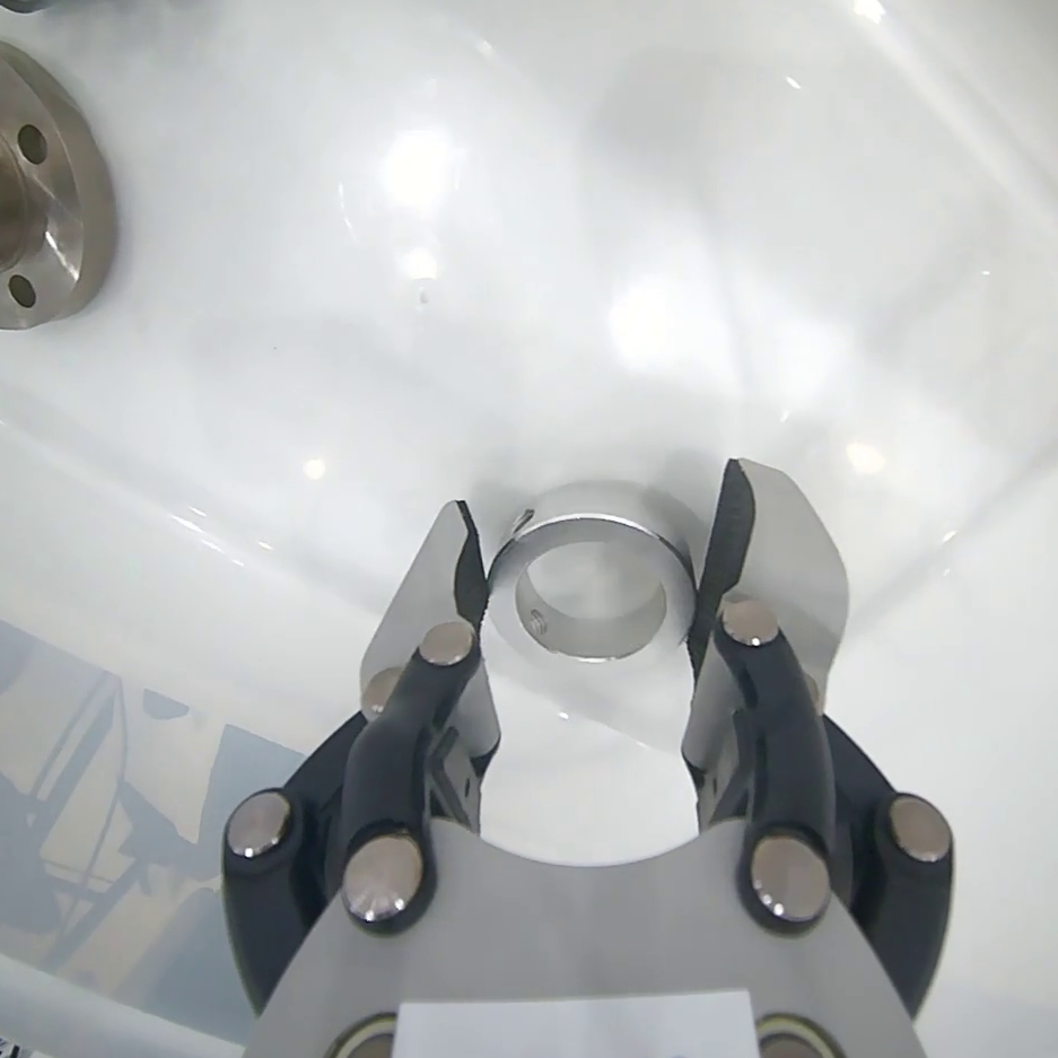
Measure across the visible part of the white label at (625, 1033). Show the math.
Physical size ≈ 3.3 cm
Opposite edges: (395, 1033), (755, 1033)
Size in the image = 755 - 395 = 360 px
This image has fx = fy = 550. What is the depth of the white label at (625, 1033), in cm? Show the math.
Depth = focal length * physical size / size in the image = 550 * 3.3 / 360 = 5.0 cm
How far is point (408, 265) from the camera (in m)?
0.110
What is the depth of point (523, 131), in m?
0.097
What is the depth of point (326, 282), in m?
0.112
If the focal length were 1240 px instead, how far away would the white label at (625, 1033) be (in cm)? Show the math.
Depth = focal length * physical size / size in the image = 1240 * 3.3 / 360 = 11.4 cm
